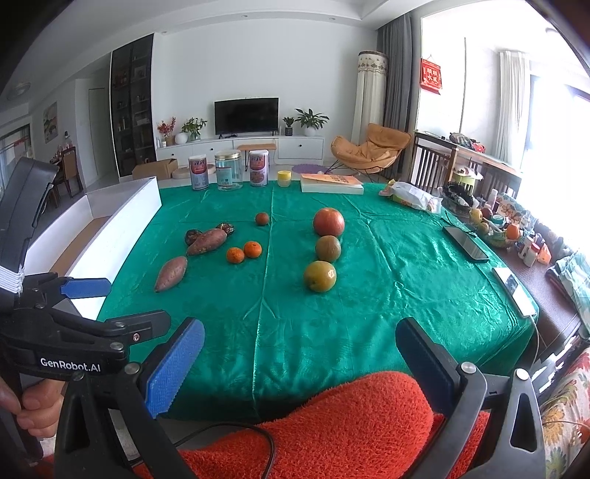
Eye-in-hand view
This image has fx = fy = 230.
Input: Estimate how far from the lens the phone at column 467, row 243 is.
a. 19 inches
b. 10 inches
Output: a.
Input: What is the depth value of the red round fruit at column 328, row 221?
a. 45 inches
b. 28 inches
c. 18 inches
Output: c.
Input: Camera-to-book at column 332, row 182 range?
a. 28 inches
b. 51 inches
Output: a.
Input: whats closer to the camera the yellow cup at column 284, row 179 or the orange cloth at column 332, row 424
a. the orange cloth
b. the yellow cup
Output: a.
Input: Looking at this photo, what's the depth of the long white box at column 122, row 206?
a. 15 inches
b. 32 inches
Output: a.
